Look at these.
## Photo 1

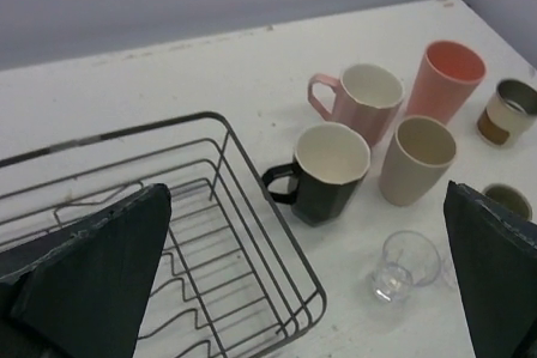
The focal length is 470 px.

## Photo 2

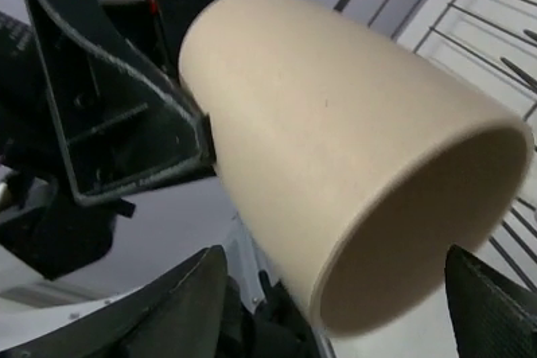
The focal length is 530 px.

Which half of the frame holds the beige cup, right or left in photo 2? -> right
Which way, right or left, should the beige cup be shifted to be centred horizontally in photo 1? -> left
